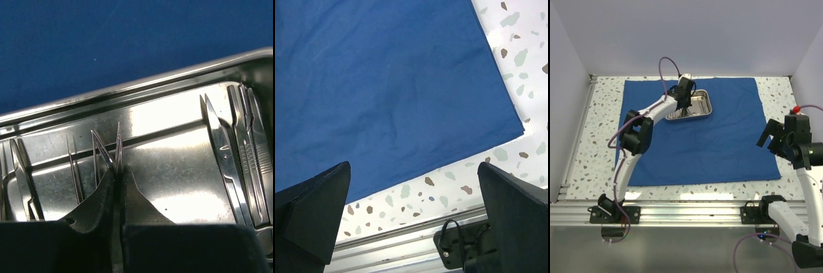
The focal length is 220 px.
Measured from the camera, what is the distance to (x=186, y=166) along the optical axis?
0.16 meters

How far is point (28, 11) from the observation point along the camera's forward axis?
0.15m

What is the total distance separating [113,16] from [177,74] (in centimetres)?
7.3

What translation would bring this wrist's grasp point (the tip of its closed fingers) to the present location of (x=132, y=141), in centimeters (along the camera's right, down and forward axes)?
(0.8, -2.2, 1.2)

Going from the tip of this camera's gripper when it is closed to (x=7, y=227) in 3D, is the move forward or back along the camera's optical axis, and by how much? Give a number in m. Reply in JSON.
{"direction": "back", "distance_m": 0.115}

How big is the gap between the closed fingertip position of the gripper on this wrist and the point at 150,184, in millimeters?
26

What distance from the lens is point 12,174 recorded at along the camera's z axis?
0.15 m

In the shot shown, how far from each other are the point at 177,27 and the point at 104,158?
0.11 metres

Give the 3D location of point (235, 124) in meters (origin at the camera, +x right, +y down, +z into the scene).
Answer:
(0.073, -0.009, 0.164)

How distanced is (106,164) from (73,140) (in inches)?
1.13

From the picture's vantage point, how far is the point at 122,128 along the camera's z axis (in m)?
0.16

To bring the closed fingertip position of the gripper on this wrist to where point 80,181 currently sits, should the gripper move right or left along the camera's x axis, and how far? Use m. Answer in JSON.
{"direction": "left", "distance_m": 0.030}

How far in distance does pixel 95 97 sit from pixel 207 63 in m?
0.06

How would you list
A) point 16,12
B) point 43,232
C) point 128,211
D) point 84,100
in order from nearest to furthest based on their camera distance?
1. point 43,232
2. point 128,211
3. point 84,100
4. point 16,12

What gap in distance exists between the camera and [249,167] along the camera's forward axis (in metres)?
0.17

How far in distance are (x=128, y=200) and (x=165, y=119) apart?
0.08 m

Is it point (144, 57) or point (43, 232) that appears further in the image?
point (144, 57)

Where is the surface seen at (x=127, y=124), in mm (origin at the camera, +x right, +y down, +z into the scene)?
(-7, -8, 159)

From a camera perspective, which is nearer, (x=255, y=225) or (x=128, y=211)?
(x=128, y=211)

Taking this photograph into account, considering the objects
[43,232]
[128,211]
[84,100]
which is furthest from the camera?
[84,100]

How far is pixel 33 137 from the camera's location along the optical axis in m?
0.15

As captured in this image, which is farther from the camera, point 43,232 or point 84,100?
point 84,100

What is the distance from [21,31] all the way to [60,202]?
0.401 ft

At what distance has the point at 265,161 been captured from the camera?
166 mm

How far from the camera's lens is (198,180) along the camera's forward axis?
0.16 metres

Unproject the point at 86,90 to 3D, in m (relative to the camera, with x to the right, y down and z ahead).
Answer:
(-0.035, -0.033, 0.156)

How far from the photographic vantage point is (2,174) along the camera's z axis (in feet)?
0.50
